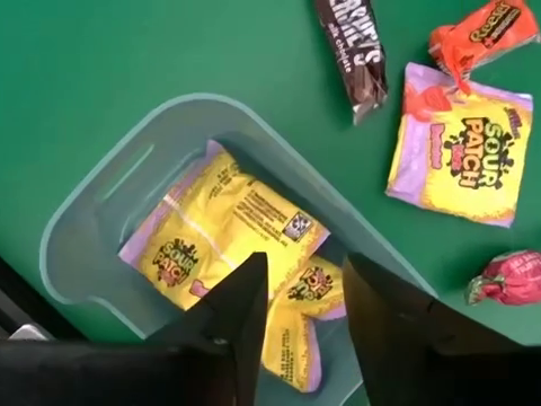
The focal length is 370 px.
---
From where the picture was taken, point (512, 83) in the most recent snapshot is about 0.218 m away.
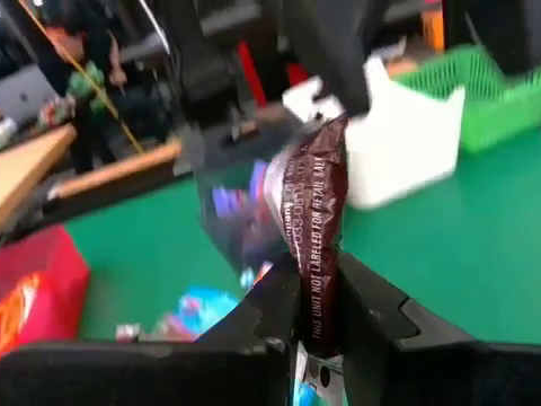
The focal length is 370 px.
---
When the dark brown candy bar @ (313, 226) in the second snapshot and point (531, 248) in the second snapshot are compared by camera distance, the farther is point (531, 248) in the second snapshot.
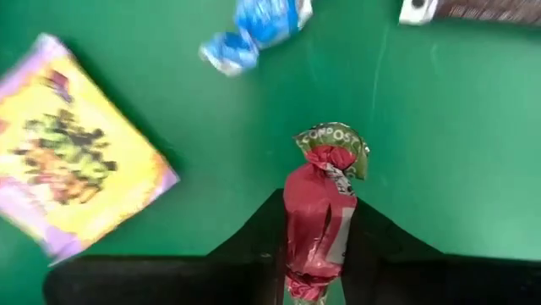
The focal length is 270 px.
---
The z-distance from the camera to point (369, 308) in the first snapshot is 0.082 m.
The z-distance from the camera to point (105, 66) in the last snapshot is 0.117 m.
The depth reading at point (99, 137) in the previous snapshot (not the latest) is 1.998 m.
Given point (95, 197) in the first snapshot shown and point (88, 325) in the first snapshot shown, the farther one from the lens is point (88, 325) in the first snapshot shown.
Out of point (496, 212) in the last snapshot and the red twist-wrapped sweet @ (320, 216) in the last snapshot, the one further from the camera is point (496, 212) in the last snapshot.
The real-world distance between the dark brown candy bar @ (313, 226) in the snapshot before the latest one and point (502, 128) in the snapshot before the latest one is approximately 0.375 m.
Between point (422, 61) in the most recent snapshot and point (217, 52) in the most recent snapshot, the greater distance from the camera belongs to point (422, 61) in the most recent snapshot.
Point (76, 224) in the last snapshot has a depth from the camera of 0.124 m.
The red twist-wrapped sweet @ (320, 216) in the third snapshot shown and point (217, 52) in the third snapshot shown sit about 0.062 m from each other.
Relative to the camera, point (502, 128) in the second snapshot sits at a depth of 0.378 m.
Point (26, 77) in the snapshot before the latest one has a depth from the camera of 1.851 m.
